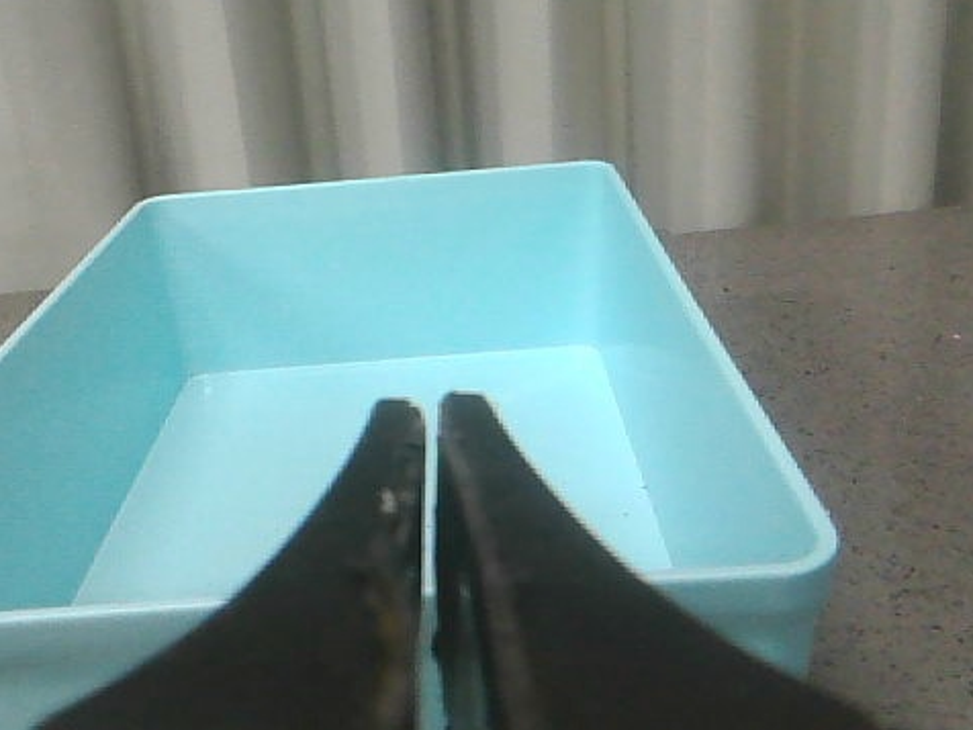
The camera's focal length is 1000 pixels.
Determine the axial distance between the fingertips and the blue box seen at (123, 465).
roughly 10.8in
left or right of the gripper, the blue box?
left
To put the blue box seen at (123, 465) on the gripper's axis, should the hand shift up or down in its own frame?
down
